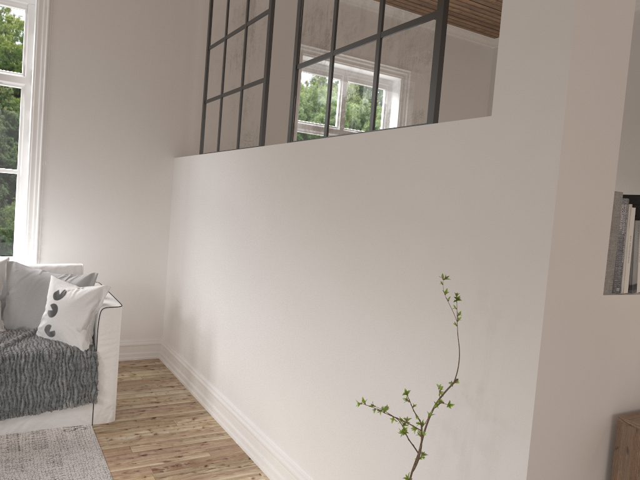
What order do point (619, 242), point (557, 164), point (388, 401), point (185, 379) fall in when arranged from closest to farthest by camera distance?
point (557, 164), point (619, 242), point (388, 401), point (185, 379)

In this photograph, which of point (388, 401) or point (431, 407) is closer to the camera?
point (431, 407)

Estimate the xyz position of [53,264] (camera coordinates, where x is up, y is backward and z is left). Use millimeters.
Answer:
(-151, -3386, 1628)

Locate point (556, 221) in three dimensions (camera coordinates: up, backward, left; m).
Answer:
(0.04, -1.33, -0.57)

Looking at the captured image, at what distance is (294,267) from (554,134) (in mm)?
1357

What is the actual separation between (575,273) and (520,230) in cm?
17

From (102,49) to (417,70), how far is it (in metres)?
2.76

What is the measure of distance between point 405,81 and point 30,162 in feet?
9.28

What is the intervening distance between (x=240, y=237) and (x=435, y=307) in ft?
5.10

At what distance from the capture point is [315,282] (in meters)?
2.28

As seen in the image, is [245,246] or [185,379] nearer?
[245,246]

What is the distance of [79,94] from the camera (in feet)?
12.5

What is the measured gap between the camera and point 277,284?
2.59m

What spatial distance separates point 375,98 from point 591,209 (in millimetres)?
1028

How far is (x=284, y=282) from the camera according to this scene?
2.52 m

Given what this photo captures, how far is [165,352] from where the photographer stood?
415cm

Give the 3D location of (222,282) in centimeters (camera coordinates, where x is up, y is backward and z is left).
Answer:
(-25, -321, 57)

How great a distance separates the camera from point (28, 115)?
12.5 ft

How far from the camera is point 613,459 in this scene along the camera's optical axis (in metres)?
1.54

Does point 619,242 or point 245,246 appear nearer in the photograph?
point 619,242

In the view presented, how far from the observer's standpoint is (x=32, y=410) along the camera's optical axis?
276 centimetres

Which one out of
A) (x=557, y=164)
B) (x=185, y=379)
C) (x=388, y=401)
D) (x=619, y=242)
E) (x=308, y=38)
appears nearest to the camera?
(x=557, y=164)

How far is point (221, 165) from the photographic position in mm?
3296
